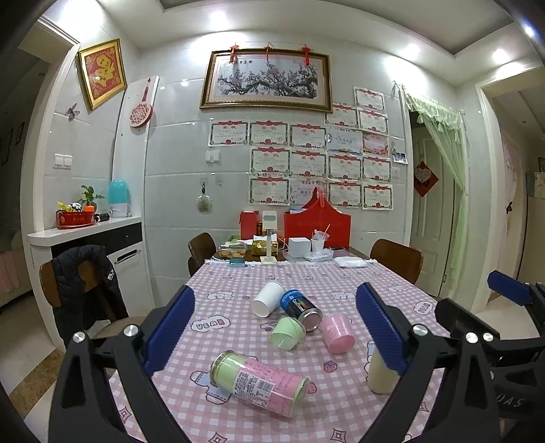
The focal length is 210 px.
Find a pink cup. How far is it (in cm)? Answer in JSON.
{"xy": [336, 328], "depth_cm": 36.7}
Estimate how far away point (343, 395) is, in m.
0.243
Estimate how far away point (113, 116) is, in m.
1.153
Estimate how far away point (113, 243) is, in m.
1.029
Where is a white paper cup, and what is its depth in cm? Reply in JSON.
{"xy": [265, 302], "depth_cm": 48.8}
